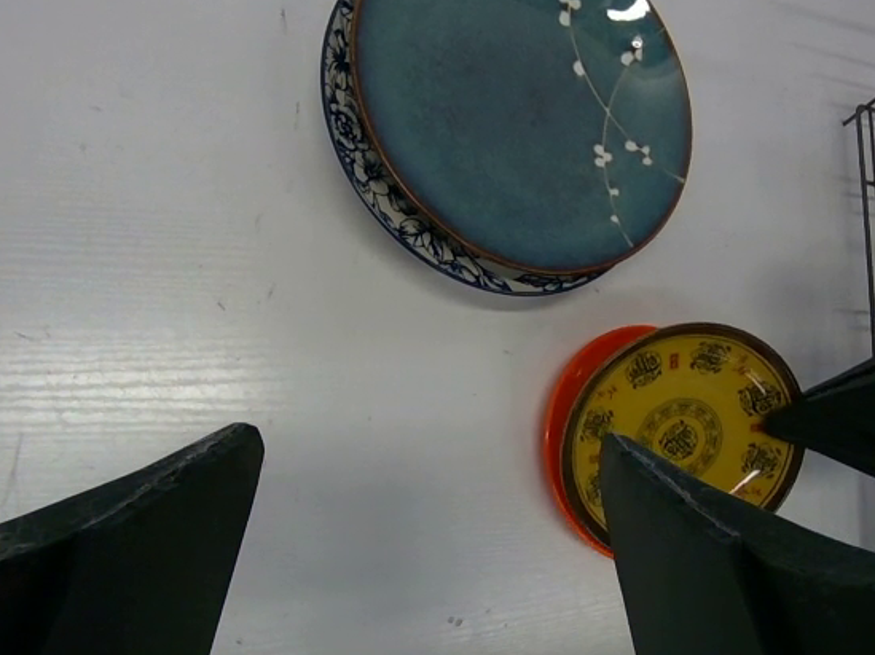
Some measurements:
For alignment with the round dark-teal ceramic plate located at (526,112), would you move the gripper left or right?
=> Right
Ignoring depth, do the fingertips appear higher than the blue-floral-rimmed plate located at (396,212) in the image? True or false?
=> False
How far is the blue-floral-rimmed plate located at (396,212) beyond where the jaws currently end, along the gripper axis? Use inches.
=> 7.5 inches
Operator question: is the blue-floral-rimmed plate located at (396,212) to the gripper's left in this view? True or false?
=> True
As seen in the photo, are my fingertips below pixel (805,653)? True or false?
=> False
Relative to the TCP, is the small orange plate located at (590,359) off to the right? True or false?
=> True
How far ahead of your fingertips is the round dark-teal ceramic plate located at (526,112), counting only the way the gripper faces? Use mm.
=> 267 millimeters
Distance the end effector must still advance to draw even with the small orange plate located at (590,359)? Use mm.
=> 163 millimeters
